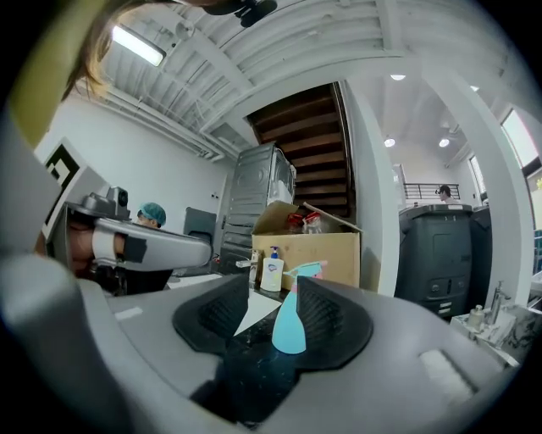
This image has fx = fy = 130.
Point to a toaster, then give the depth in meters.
Toaster not visible
So how far away from us is the surface at (330, 128) in this picture? I need it in meters.
1.43
Can you tell how far the surface at (307, 236) is from the camera? I need it in meters.
0.51
